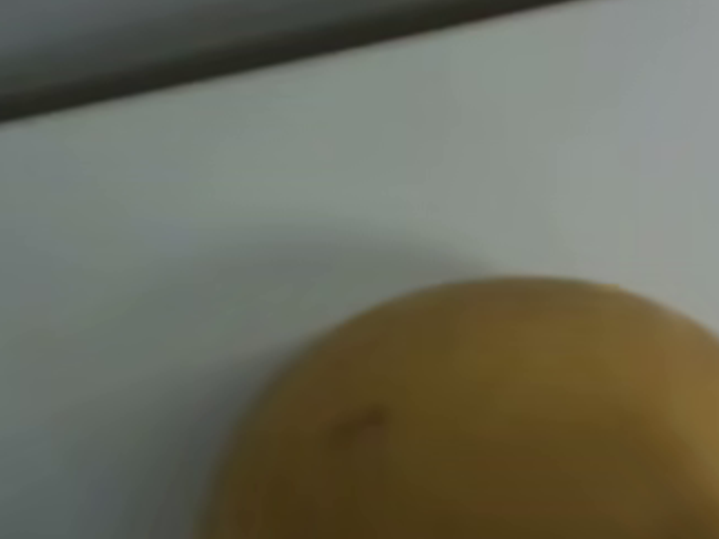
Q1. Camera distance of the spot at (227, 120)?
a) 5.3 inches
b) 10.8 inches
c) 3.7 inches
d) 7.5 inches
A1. d)

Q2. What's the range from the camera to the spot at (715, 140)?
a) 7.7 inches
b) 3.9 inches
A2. a)

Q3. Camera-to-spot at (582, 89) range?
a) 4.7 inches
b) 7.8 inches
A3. b)

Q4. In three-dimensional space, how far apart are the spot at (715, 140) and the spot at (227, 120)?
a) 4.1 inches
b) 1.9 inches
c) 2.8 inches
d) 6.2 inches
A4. c)

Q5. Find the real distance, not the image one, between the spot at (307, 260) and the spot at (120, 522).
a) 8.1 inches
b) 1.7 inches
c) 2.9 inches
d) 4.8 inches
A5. b)

